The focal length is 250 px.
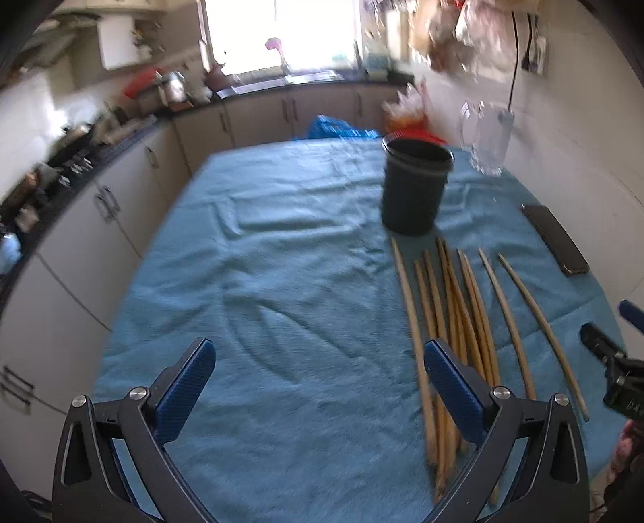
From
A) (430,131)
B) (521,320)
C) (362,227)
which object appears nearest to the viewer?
(521,320)

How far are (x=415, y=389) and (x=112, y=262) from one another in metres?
1.098

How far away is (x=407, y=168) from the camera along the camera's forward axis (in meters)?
0.228

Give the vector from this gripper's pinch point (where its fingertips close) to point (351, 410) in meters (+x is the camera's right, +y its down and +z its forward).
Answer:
(0.024, 0.072, 0.034)

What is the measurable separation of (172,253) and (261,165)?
0.833 ft

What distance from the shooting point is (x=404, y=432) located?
0.485ft

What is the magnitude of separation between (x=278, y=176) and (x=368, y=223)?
196 mm

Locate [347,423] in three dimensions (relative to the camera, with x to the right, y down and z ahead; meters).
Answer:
(0.020, 0.115, 0.157)

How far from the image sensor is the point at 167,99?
3.283 feet

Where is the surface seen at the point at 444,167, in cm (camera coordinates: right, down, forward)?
(12.9, -10.4, 21.9)

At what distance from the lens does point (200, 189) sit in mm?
407

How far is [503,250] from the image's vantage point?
0.264 metres

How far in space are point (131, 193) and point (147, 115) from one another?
65.4cm

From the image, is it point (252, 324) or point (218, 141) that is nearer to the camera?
point (252, 324)

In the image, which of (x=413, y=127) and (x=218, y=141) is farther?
(x=218, y=141)

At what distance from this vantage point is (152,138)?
0.955m

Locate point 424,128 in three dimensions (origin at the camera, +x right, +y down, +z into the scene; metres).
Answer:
(0.540, -0.722, 1.049)

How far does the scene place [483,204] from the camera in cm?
33.3

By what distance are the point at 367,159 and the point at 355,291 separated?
1.026ft

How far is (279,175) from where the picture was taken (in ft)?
1.349

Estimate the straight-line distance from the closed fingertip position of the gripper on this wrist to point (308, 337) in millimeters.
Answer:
83

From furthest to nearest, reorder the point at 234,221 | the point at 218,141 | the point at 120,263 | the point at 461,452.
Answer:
the point at 218,141, the point at 120,263, the point at 234,221, the point at 461,452

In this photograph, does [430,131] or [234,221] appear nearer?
[234,221]

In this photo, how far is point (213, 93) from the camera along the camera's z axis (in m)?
1.257

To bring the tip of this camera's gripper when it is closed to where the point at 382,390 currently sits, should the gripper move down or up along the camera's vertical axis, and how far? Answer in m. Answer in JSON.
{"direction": "down", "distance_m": 0.061}

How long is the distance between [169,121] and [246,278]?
4.791 feet

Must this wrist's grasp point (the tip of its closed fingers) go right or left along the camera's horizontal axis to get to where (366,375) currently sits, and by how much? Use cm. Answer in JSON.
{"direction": "right", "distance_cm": 3.7}
